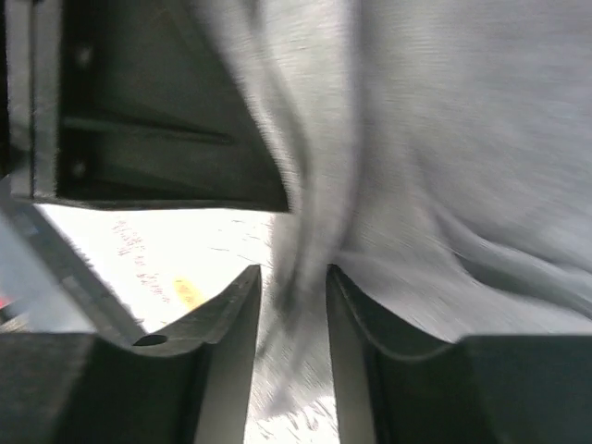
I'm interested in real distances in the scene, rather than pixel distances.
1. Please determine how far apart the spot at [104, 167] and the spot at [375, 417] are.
0.101 m.
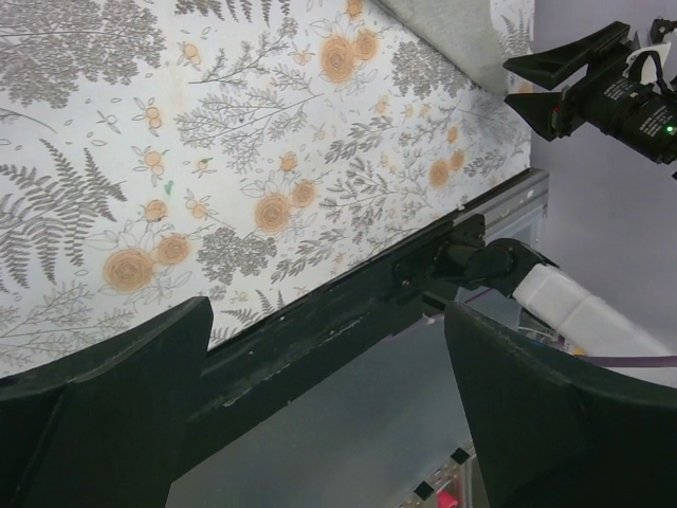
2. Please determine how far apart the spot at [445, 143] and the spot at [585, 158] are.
0.294 m.
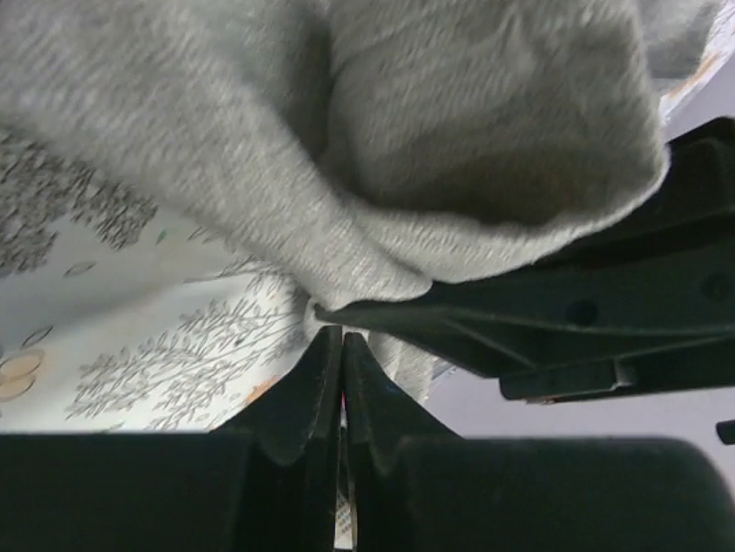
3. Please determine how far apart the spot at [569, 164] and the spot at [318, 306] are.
0.109 m.
